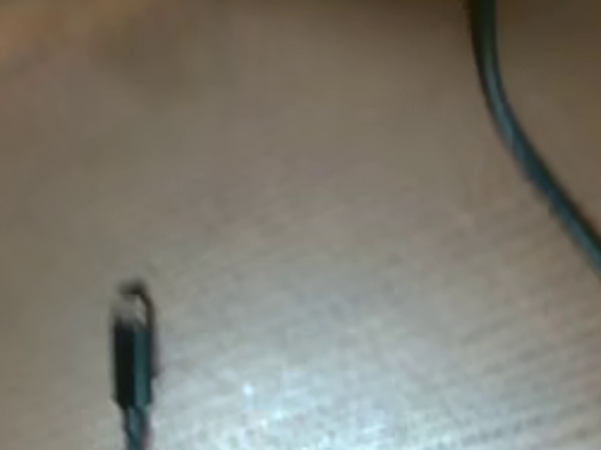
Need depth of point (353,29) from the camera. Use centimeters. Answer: About 19.2 centimeters
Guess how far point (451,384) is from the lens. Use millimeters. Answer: About 206 millimeters
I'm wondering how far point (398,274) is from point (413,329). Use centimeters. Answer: About 1.5 centimeters
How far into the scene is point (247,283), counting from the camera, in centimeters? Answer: About 20.2 centimeters
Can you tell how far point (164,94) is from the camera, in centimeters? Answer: About 19.5 centimeters
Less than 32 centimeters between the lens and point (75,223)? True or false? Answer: True
